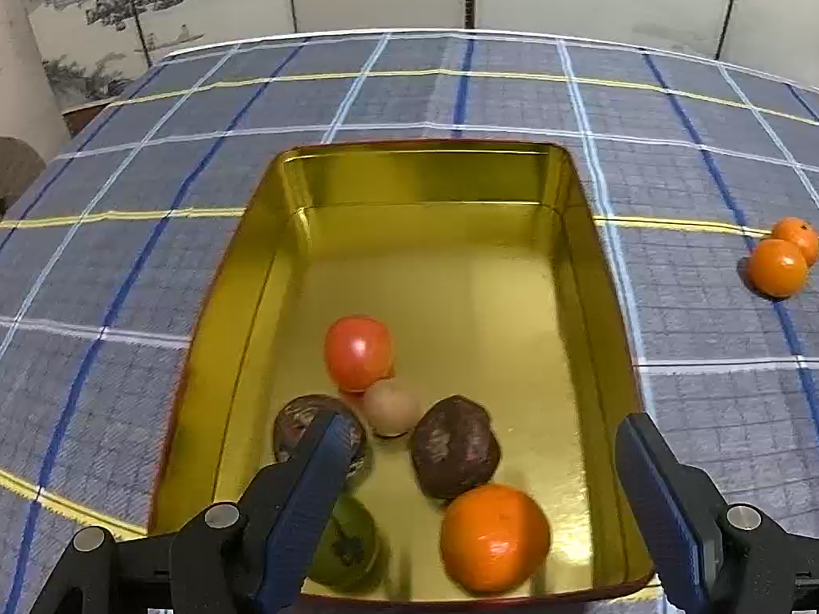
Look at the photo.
### Horizontal position check: is the orange fruit seen at (493, 538) right or left of the red tomato seen at (357, 341) in the image?
right

### The red tomato seen at (357, 341) remains still. In the picture, must the orange fruit seen at (493, 538) travel down or up to get to it?
up

### Does the red tomato seen at (357, 341) measure more than 2 cm in width? (Y/N)
Y

